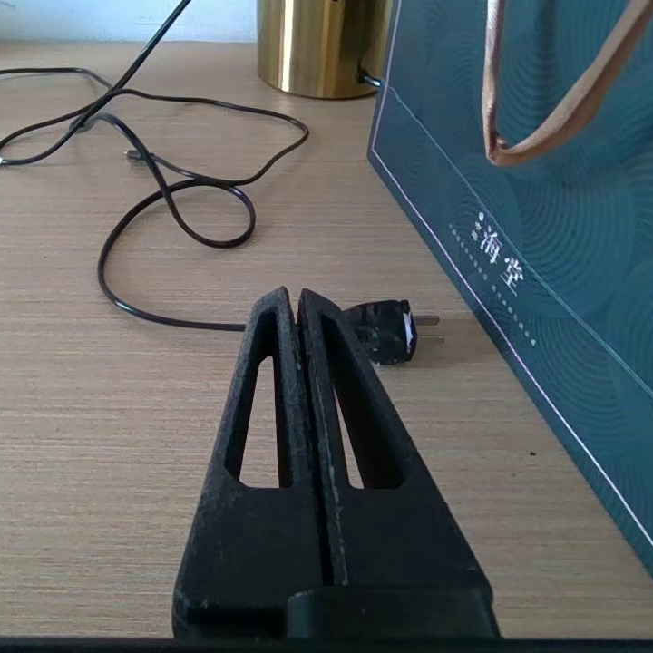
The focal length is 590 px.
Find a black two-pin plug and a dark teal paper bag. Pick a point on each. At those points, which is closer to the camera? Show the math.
Black two-pin plug: pixel (389, 332), depth ≈ 28.4 cm
Dark teal paper bag: pixel (616, 272), depth ≈ 21.3 cm
Depths: 21.3 < 28.4
Closer: dark teal paper bag
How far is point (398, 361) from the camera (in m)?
0.291
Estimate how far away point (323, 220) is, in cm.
37.2
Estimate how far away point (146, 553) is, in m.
0.227
